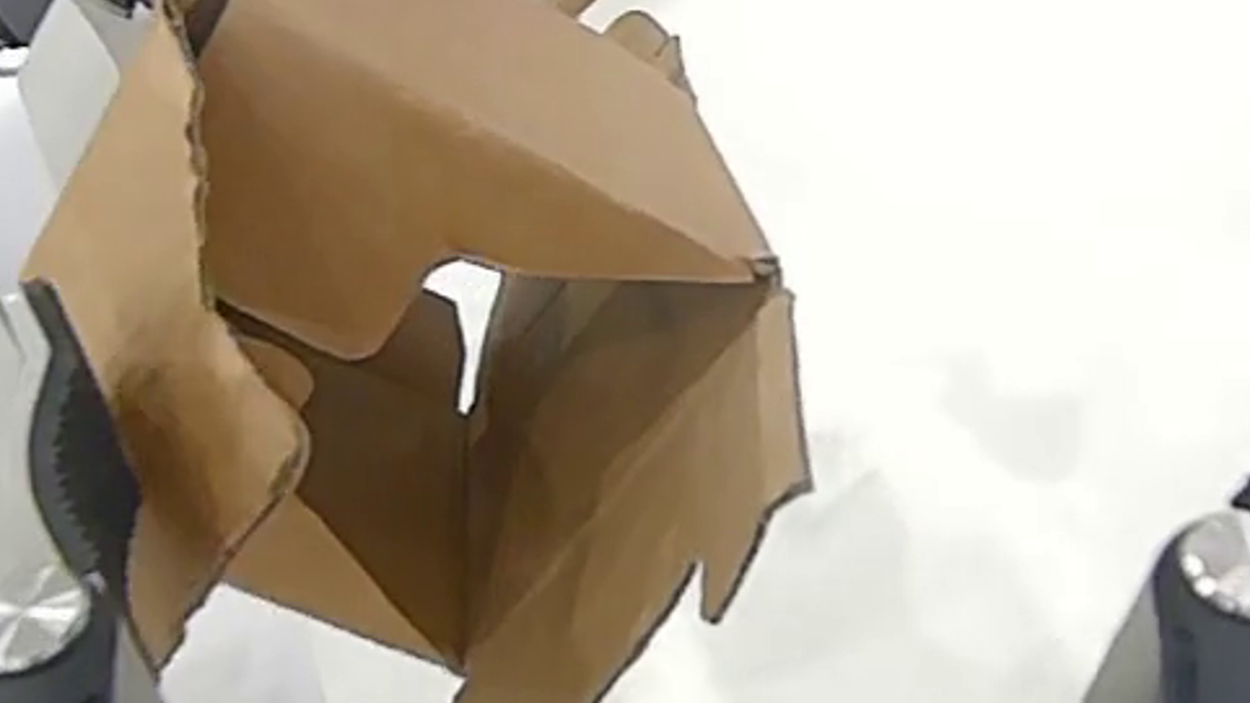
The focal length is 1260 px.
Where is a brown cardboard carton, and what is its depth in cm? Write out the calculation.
Pixel: (361, 110)
Endpoints: (179, 24), (635, 652)
Size in pixels = sqrt((635 - 179)**2 + (652 - 24)**2) = 776 px
Real size ~ 9.3 cm
Depth = focal length * real size / size in pixels = 1260 * 9.3 / 776 = 15.1 cm
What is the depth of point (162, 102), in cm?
14.1
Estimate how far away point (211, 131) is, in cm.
15.0
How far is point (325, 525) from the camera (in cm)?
18.5
